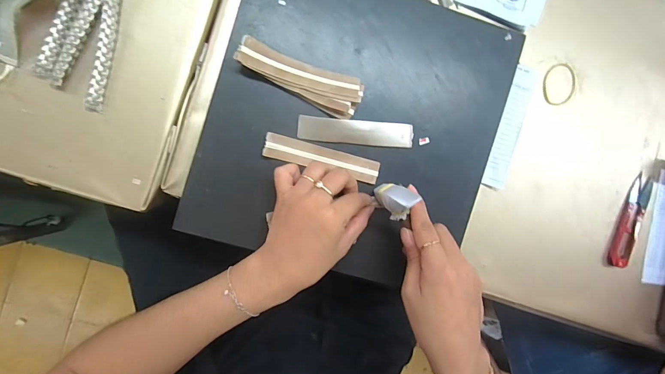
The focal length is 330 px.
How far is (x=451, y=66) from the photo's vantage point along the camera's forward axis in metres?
0.361

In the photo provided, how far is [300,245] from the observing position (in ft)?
0.934

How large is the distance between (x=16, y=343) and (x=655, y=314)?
5.036ft

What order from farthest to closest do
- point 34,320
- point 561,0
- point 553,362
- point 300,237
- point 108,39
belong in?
point 34,320 > point 553,362 > point 561,0 > point 108,39 > point 300,237

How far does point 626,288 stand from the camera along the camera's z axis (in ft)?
1.385

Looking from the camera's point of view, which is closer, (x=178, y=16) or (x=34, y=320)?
(x=178, y=16)

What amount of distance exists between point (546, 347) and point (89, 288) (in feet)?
3.987

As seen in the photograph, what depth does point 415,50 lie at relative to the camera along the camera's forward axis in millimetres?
355

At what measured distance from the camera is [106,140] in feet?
1.134

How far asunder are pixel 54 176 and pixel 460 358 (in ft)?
1.394

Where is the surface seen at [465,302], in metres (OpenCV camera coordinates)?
(0.113, 0.098, 0.284)

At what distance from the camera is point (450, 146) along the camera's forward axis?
1.196 feet

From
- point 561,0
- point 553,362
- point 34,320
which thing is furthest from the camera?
point 34,320

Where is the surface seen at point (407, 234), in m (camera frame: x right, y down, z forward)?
(0.070, 0.044, 0.311)

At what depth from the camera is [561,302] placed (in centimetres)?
42.2

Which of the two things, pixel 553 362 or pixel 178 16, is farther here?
pixel 553 362

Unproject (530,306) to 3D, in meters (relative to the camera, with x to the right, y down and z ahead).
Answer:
(0.248, 0.150, 0.418)

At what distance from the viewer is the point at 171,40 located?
345 mm

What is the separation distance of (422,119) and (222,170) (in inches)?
8.54

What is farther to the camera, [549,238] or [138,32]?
[549,238]

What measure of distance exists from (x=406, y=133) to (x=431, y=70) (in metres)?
0.074

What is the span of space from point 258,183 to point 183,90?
0.417 feet

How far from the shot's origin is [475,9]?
1.238ft
